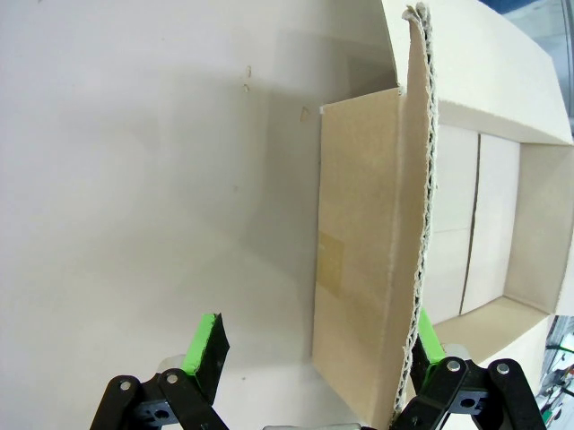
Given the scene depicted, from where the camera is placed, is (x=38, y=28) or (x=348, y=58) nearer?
(x=38, y=28)

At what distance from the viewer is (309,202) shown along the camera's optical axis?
277 millimetres

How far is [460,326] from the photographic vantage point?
0.365 metres

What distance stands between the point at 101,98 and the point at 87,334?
187 mm

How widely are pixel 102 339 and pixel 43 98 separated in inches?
7.69

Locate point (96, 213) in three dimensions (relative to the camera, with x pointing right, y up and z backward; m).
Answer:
(-0.140, 0.005, -0.212)

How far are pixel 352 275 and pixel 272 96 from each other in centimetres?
15.1

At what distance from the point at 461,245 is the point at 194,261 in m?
0.313

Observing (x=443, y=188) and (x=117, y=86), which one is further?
(x=443, y=188)

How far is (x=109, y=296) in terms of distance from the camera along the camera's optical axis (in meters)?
0.226

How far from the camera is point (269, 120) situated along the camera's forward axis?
0.250 meters

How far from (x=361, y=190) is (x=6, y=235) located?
268 millimetres

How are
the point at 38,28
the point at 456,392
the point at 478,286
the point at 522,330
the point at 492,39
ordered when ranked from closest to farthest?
1. the point at 456,392
2. the point at 38,28
3. the point at 492,39
4. the point at 522,330
5. the point at 478,286

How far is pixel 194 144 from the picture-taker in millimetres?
232

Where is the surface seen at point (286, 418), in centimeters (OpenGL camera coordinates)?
(0.0, -22.2, -31.8)

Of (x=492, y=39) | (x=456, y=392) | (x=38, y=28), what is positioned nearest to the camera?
(x=456, y=392)

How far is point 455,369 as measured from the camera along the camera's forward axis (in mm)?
90

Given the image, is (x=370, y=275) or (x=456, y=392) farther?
(x=370, y=275)

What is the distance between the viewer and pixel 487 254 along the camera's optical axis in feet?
1.299

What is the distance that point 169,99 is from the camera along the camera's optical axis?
21.8cm

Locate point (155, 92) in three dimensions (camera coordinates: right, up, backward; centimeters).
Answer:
(-9.6, 9.3, -21.3)

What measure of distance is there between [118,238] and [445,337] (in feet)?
1.182

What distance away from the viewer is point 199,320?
0.258 meters
